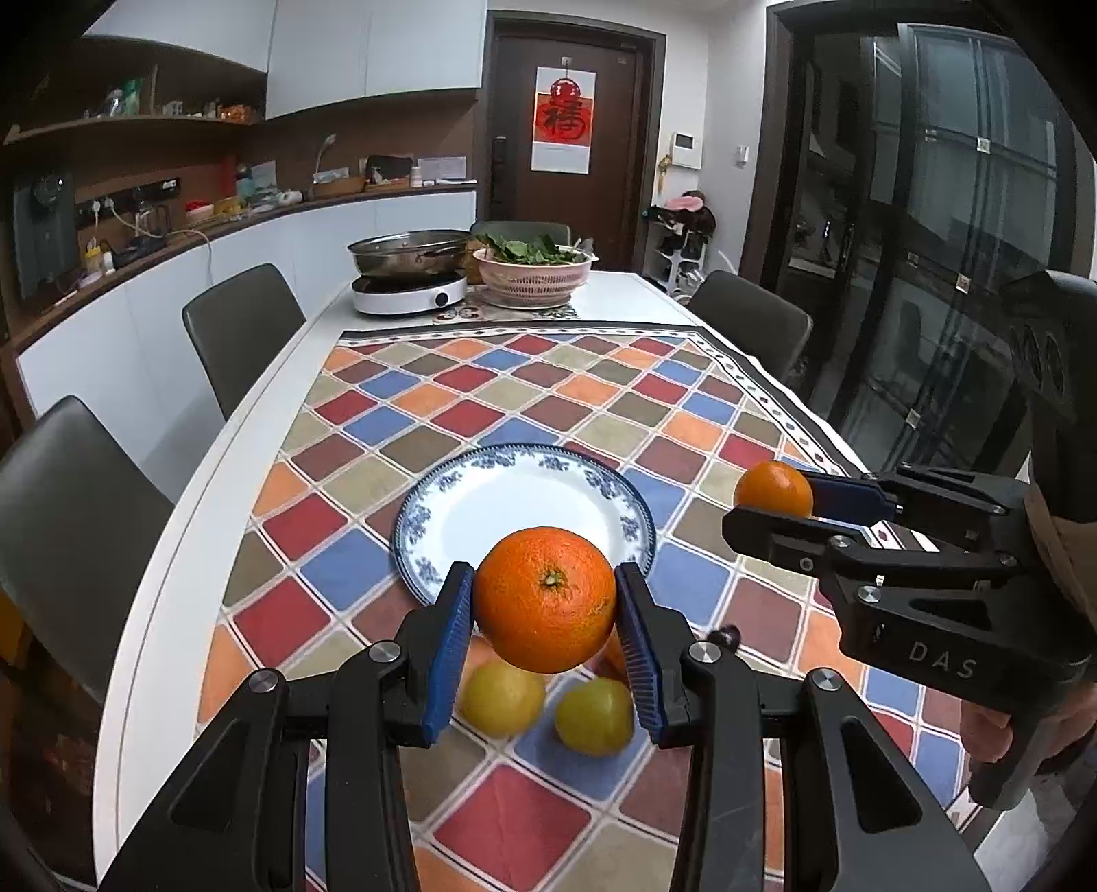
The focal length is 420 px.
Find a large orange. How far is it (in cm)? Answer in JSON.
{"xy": [546, 599], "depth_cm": 9.6}
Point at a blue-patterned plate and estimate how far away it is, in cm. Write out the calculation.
Location: (426, 525)
Edge pixels: (392, 534), (642, 497)
Span in the image = √((642 - 392)² + (534 - 497)²) = 253 px
Real span ≈ 22.2 cm
Depth = focal length · real span / span in the image = 420 · 22.2 / 253 = 36.9 cm
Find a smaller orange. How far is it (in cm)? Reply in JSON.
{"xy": [773, 489], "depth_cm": 14.0}
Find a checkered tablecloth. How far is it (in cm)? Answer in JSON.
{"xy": [480, 398], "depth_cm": 52.8}
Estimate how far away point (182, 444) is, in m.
0.849
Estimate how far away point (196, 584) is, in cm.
27.2
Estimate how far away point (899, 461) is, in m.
1.076
